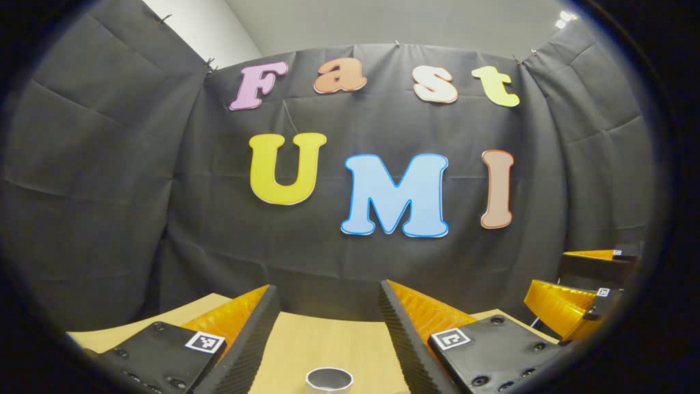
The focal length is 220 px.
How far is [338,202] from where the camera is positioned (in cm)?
58.7

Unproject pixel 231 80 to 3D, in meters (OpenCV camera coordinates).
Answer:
(-0.452, -0.514, 0.645)

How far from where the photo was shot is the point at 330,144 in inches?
23.62

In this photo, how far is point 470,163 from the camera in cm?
53.7

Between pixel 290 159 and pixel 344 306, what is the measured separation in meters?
0.516

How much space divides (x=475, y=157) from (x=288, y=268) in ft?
2.088

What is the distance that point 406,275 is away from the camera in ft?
1.776

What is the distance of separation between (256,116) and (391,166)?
1.532ft

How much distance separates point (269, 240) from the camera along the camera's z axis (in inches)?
23.14

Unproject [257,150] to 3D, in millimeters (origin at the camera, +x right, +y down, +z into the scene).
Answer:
(-277, -158, 601)

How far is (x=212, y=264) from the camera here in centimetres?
59.3

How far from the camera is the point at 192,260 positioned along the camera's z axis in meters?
0.595

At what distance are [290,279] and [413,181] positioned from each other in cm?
45.5

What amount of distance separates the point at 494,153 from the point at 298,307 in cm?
76.1

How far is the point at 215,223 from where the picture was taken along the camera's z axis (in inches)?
23.68

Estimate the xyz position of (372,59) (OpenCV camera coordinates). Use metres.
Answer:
(0.090, -0.514, 0.591)

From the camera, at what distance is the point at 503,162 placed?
0.524 m

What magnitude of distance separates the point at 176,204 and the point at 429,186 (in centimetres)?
82.9
